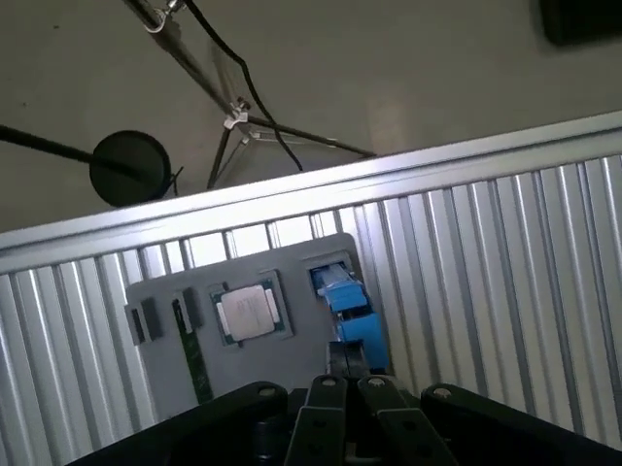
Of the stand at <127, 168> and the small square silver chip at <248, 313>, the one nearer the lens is the small square silver chip.
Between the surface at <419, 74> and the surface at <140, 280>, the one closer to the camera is the surface at <140, 280>.
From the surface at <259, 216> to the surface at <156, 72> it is 101.6 centimeters.
